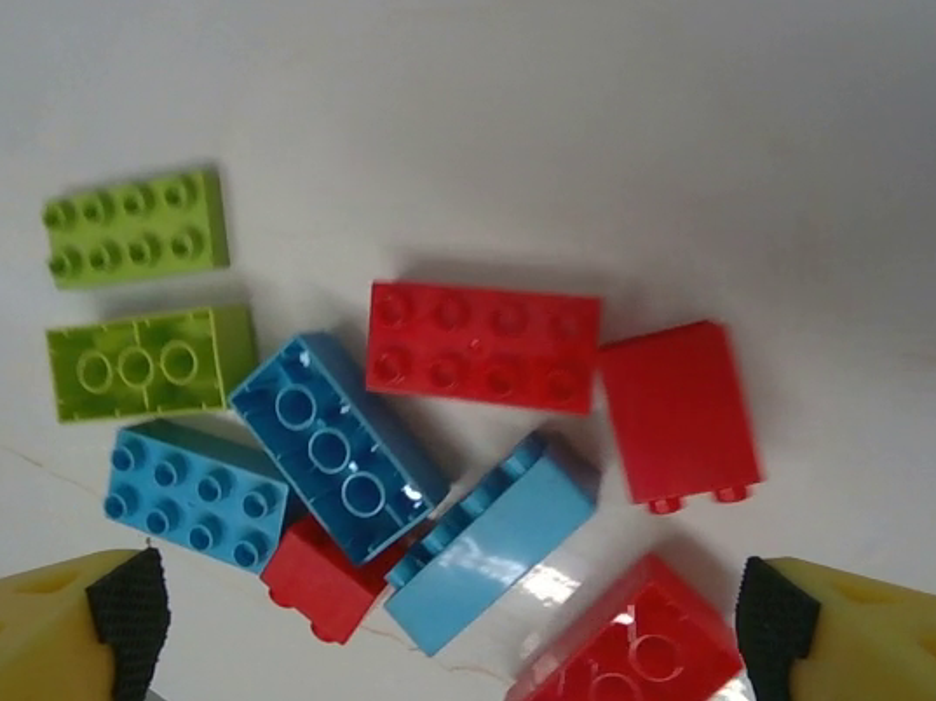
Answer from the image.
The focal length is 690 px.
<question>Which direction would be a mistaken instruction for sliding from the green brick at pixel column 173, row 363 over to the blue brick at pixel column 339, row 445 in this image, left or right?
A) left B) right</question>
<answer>A</answer>
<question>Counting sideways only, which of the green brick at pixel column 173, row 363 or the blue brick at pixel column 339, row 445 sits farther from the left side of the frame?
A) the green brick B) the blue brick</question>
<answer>B</answer>
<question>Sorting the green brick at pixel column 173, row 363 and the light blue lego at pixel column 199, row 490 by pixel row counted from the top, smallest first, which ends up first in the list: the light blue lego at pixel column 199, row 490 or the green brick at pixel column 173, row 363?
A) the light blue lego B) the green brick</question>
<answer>B</answer>
